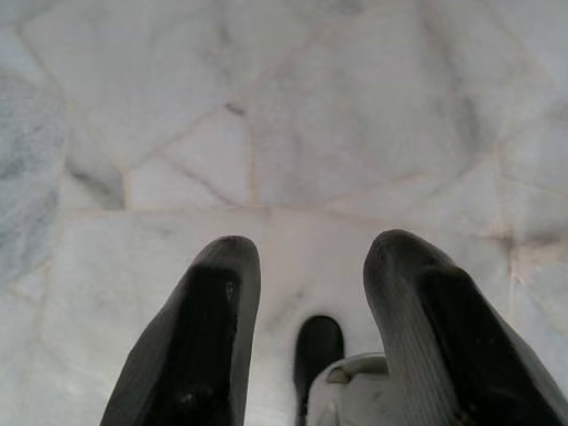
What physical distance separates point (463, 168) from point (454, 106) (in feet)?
0.36

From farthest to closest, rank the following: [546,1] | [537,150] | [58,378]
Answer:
[546,1], [537,150], [58,378]

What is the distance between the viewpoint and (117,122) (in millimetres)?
728

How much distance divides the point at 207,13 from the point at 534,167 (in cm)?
59.7

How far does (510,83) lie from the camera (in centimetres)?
76.2

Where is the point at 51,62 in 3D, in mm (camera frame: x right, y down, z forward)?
(-393, -254, 755)

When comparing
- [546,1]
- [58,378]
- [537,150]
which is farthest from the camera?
[546,1]

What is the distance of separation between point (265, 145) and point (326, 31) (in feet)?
0.74

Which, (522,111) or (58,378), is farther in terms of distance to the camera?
(522,111)

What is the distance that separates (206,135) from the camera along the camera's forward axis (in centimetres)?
72.5

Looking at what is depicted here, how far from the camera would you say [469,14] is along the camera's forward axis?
2.608 feet

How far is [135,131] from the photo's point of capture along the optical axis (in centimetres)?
72.5

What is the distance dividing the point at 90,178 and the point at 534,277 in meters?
0.71

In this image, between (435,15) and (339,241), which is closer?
(339,241)

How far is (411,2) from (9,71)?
2.282 ft

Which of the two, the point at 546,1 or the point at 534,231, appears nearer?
the point at 534,231

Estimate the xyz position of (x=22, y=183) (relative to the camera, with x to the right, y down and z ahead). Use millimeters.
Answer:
(-418, -47, 711)

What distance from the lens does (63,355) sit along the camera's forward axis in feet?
2.18

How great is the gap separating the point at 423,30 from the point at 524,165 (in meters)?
0.28

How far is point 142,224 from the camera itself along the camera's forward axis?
2.290ft

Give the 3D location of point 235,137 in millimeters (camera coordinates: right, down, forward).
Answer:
(-79, -122, 725)

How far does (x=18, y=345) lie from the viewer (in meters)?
0.67

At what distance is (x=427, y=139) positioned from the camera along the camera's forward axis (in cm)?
72.7
